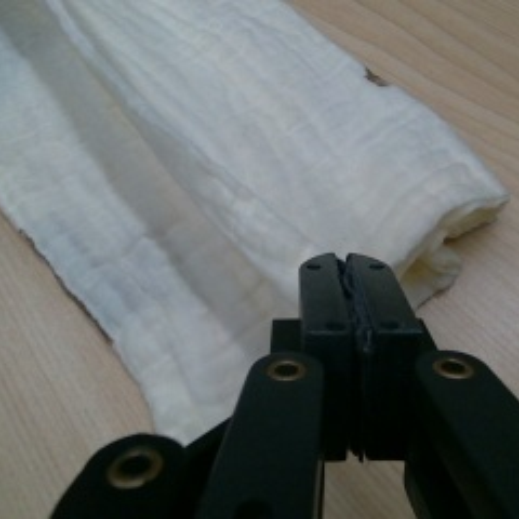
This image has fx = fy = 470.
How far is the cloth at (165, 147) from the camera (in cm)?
18.5
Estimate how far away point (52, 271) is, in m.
0.162
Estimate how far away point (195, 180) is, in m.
0.168
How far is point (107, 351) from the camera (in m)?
0.146
